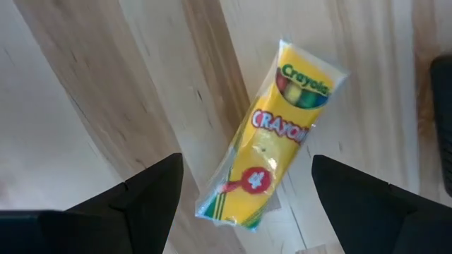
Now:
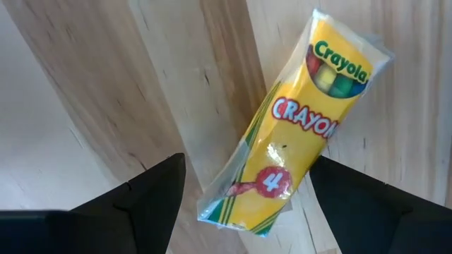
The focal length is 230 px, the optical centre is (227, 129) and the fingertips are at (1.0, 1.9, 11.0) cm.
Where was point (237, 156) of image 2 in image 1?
[227, 160]
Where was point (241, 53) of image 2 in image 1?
[227, 73]
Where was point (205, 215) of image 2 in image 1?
[201, 211]
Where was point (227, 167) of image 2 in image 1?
[220, 170]
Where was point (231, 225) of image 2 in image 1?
[224, 220]
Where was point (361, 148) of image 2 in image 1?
[338, 151]
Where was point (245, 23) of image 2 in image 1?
[228, 48]
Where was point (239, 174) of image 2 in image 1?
[228, 174]
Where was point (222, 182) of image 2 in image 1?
[215, 182]
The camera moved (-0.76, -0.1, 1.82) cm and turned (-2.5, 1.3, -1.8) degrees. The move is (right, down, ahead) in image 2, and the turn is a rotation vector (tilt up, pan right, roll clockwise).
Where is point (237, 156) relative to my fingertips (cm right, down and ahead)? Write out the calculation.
Match in image 1: (227, 160)
Lens distortion: small
Corrected for the turn = (227, 160) rotated by (2.5, -1.3, 1.8) degrees = (221, 150)
Parallax in x = 221 - 237 = -16 px
Pixels from centre = 221 - 227 = -6 px
Depth = (focal length · move right - pixels from centre · move ahead) / parallax = (230 · (-0.76) - (-6) · 1.82) / (-16) = (-174.8 - (-10.92)) / (-16) = -163.88 / (-16) = 10.2 cm
Right of the camera = (x - centre x) · depth / focal length = (237 - 227) · 10.2 / 230 = 0.4 cm
Down from the camera = (y - centre y) · depth / focal length = (156 - 129) · 10.2 / 230 = 1.2 cm
Offset = (right, down, depth) - fingertips = (0.4, 1.2, 10.2) - (1.0, 1.9, 11.0) = (-0.6, -0.7, -0.8) cm
Between the fingers? yes
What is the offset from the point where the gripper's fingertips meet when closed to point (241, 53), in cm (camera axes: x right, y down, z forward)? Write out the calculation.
Match in image 1: (227, 73)
Lens distortion: small
Corrected for the turn = (227, 73) rotated by (2.5, -1.3, 1.8) degrees = (224, 62)
Parallax in x = 224 - 241 = -17 px
Pixels from centre = 224 - 227 = -3 px
Depth = (focal length · move right - pixels from centre · move ahead) / parallax = (230 · (-0.76) - (-3) · 1.82) / (-17) = (-174.8 - (-5.46)) / (-17) = -169.34 / (-17) = 10.0 cm
Right of the camera = (x - centre x) · depth / focal length = (241 - 227) · 10.0 / 230 = 0.6 cm
Down from the camera = (y - centre y) · depth / focal length = (53 - 129) · 10.0 / 230 = -3.3 cm
Offset = (right, down, depth) - fingertips = (0.6, -3.3, 10.0) - (1.0, 1.9, 11.0) = (-0.4, -5.2, -1.0) cm
Between the fingers? no
